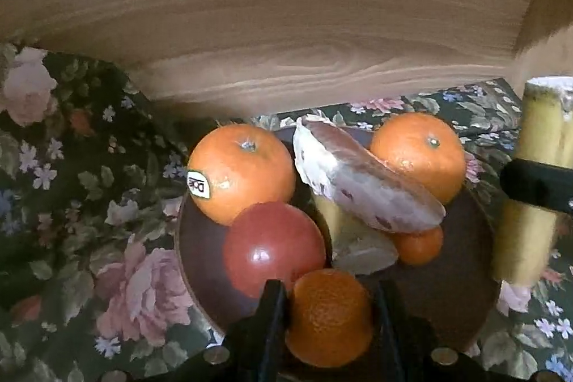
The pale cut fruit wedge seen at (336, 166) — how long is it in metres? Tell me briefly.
Maybe 0.089 meters.
